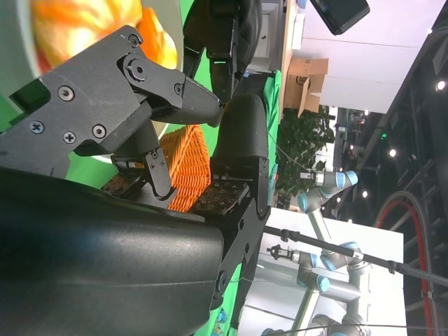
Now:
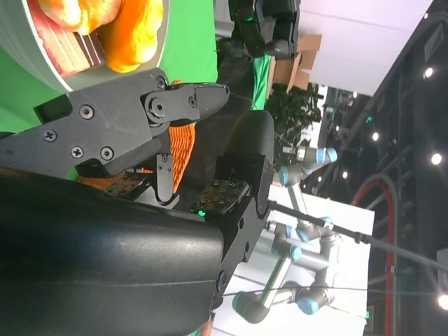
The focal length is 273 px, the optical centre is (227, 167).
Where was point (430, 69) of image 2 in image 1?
[442, 82]
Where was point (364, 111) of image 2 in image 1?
[378, 128]
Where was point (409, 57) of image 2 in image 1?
[418, 71]
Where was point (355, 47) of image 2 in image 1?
[363, 67]
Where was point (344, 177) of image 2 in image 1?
[364, 197]
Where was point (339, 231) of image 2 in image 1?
[371, 261]
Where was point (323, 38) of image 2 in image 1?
[330, 61]
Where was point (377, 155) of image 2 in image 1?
[396, 171]
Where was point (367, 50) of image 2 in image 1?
[376, 69]
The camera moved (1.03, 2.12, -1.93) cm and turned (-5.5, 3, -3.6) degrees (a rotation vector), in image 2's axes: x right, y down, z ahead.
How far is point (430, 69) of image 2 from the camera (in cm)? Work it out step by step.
Match in image 1: (442, 82)
Lens distortion: small
Corrected for the turn = (442, 82) rotated by (5.5, -3, 3.6) degrees = (432, 70)
Shift in x = 432 - 430 = 2 px, too small to triangulate
Depth: about 391.8 cm
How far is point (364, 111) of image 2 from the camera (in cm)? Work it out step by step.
Match in image 1: (378, 128)
Lens distortion: small
Corrected for the turn = (378, 128) rotated by (5.5, -3, 3.6) degrees = (365, 111)
Shift in x = 365 - 364 = 1 px, too small to triangulate
Depth: about 553.0 cm
